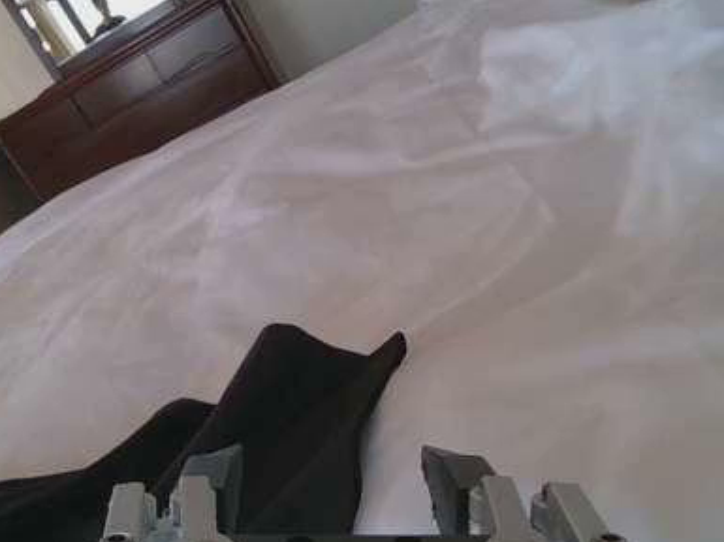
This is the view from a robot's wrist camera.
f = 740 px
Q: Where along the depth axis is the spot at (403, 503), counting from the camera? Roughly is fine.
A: 25 cm
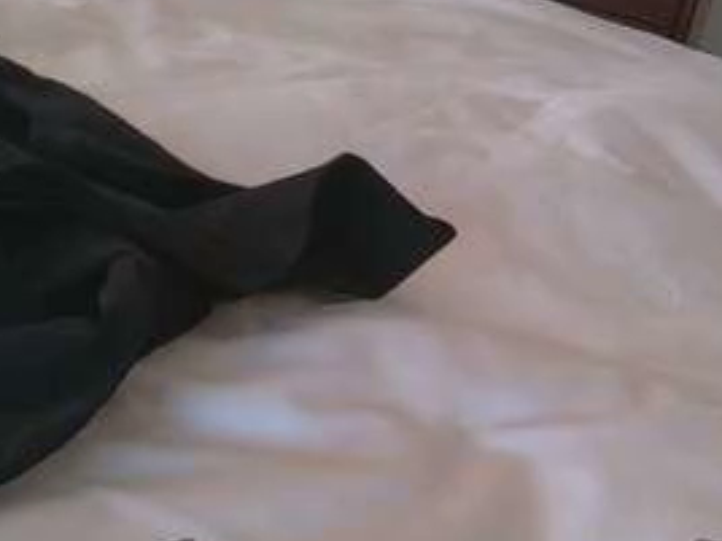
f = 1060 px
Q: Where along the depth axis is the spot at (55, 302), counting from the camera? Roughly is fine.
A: 36 cm
